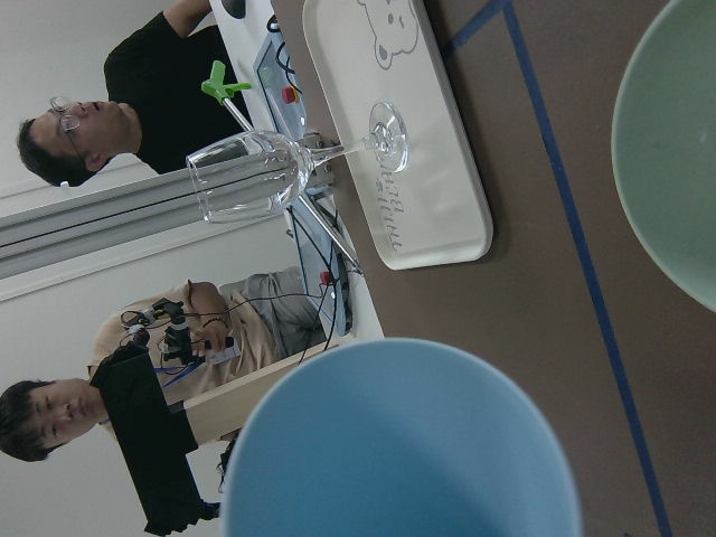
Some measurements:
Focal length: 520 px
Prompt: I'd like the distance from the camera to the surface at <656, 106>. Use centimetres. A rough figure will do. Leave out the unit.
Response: 22

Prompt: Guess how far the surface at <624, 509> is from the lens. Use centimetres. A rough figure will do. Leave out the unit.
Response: 39

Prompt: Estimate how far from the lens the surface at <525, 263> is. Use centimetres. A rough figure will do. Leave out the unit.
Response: 40

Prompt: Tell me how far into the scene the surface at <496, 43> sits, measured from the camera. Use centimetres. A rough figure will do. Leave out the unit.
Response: 35

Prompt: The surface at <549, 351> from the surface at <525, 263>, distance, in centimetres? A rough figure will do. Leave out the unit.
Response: 7

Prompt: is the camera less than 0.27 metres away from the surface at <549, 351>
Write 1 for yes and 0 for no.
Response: 0

